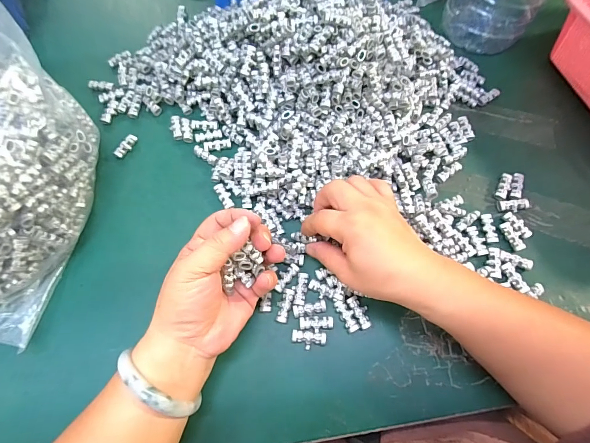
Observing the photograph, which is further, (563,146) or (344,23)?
(563,146)

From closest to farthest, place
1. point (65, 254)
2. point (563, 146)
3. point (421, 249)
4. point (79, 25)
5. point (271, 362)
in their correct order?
point (421, 249) < point (271, 362) < point (65, 254) < point (563, 146) < point (79, 25)

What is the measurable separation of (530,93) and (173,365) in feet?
1.59

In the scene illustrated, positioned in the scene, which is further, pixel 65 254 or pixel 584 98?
pixel 584 98

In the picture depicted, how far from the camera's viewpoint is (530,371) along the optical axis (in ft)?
0.74

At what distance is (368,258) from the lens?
0.803 feet

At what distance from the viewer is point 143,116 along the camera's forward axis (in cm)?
38.5

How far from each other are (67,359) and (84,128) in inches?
8.79

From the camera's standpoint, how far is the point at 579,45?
1.210 feet

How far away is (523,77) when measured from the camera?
40.8cm

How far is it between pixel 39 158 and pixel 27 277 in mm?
104

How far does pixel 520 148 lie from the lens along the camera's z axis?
1.218 feet

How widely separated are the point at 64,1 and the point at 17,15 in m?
0.07

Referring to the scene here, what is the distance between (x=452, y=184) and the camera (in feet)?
1.15

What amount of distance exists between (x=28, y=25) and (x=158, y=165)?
295 millimetres

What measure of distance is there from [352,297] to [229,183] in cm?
17.0

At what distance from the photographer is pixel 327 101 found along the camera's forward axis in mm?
343

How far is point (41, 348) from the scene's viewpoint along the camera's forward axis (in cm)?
28.2

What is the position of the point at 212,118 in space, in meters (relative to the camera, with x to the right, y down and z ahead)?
(-0.096, -0.120, 0.380)

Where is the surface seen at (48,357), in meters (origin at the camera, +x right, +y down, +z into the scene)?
(-0.214, 0.118, 0.282)

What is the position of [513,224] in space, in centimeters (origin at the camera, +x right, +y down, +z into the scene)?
(21.8, 0.3, 32.5)

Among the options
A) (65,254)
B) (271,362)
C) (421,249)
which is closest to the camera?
(421,249)

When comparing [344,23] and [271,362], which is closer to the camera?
[271,362]
